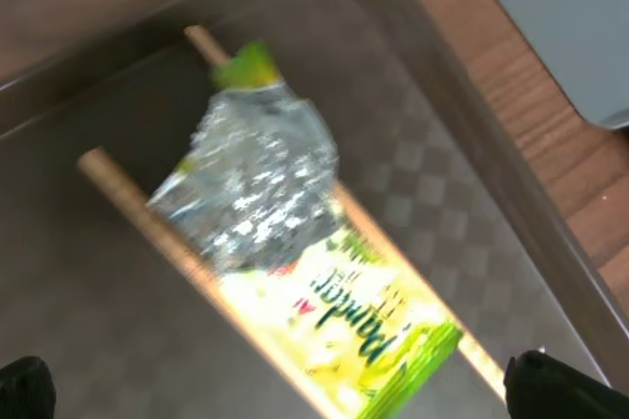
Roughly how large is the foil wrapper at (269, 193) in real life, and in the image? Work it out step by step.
True span ~ 6.2 cm
Endpoints: (200, 125), (317, 240)
Span in pixels = sqrt((317 - 200)**2 + (240 - 125)**2) = 164 px
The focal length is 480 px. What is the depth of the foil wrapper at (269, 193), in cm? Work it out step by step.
Depth = focal length * true span / span in pixels = 480 * 6.2 / 164 = 18.1 cm
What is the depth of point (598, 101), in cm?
21.0
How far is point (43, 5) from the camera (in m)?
0.209
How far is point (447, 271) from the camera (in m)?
0.206
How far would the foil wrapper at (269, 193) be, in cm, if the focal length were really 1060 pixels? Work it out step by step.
Depth = focal length * true span / span in pixels = 1060 * 6.2 / 164 = 40.1 cm
